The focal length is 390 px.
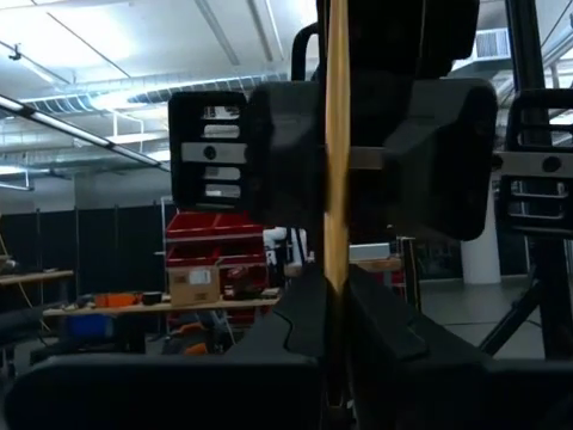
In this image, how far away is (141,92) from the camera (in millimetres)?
4391

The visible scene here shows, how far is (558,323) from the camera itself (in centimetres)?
58.3

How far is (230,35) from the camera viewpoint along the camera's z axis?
389.2cm

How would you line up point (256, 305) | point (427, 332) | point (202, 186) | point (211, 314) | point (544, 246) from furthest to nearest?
point (211, 314)
point (256, 305)
point (544, 246)
point (202, 186)
point (427, 332)

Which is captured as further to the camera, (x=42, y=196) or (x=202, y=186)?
(x=42, y=196)

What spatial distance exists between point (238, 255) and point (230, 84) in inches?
75.77

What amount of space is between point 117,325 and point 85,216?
215.1 cm

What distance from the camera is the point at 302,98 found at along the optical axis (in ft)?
0.502

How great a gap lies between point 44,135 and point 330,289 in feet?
19.809

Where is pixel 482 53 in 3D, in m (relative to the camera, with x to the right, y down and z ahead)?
(1.961, -1.616, 3.762)

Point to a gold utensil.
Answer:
(336, 179)

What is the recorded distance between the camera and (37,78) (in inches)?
167.68

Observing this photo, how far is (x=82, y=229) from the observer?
4.535 meters

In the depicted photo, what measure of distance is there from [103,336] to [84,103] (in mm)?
2824

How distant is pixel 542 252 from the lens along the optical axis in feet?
1.954

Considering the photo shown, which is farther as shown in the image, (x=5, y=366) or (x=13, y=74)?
(x=13, y=74)

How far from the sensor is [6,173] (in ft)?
16.863

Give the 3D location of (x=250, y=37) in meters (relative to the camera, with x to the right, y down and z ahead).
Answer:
(-0.367, -1.801, 3.946)
